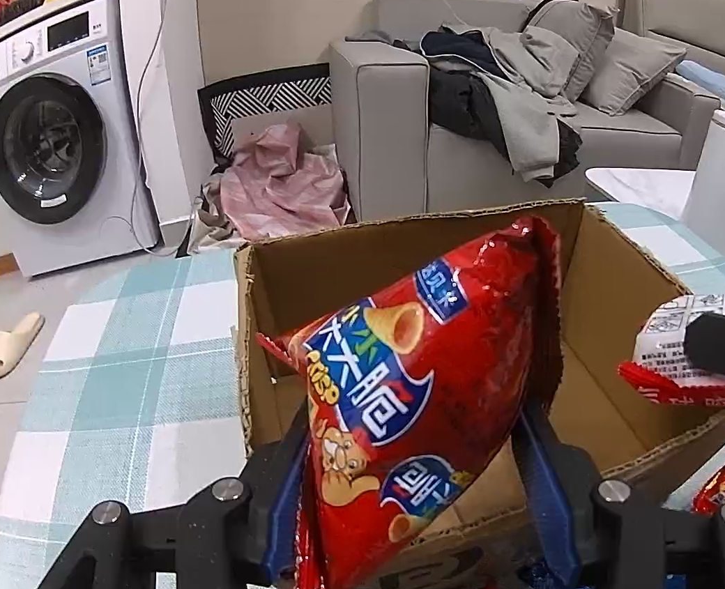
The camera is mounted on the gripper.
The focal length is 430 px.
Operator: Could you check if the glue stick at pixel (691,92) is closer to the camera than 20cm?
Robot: glue stick not found
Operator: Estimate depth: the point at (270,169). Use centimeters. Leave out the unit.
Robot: 159.2
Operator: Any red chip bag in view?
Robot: yes
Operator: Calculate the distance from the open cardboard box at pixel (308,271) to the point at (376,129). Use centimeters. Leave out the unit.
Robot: 93.1
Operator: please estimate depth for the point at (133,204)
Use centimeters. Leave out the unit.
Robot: 124.8
